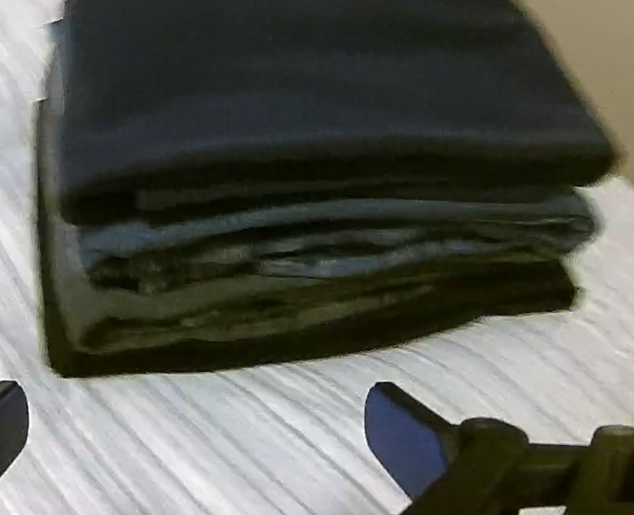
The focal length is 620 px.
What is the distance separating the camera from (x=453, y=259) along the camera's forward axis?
1.147 ft

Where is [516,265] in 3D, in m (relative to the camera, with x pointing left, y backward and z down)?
(-0.129, -0.388, 0.005)

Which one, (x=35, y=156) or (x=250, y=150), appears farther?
(x=35, y=156)

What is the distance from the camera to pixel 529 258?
15.09 inches

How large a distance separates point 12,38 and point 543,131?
1.290ft

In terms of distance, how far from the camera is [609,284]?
44.9 centimetres

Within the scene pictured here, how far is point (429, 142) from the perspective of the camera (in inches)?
11.74

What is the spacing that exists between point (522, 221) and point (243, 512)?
221mm

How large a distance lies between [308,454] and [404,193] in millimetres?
144

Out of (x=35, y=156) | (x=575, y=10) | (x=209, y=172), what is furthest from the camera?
(x=575, y=10)

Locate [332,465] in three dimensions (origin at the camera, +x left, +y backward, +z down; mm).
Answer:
(-11, -320, 110)

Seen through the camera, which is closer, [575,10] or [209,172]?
[209,172]

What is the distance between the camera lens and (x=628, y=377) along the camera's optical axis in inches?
15.93

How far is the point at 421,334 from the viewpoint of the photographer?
1.219 feet

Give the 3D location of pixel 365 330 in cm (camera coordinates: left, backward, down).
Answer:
(-2.8, -35.7, 4.2)

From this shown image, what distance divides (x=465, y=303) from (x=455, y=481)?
11.89 inches

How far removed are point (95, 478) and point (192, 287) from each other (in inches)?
4.34

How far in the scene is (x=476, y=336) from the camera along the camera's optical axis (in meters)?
0.388

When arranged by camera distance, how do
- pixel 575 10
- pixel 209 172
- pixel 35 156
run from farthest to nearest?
pixel 575 10
pixel 35 156
pixel 209 172

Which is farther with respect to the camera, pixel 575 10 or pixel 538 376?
pixel 575 10

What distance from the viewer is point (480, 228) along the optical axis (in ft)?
1.121

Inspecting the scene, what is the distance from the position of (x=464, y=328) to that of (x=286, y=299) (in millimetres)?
131

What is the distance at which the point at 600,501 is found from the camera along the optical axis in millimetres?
75
